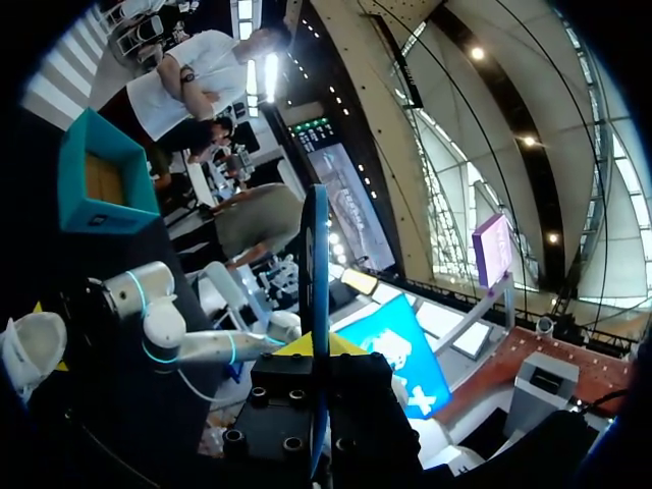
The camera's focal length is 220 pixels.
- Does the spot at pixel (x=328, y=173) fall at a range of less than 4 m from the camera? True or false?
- false
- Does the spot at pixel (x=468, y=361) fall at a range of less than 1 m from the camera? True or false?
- false
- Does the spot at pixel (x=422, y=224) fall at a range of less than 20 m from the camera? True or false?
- true
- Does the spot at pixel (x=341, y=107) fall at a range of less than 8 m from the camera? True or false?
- true
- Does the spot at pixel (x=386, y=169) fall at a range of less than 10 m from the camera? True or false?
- true
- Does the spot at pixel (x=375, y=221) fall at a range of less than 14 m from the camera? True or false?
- true
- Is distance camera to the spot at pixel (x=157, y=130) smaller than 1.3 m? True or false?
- true
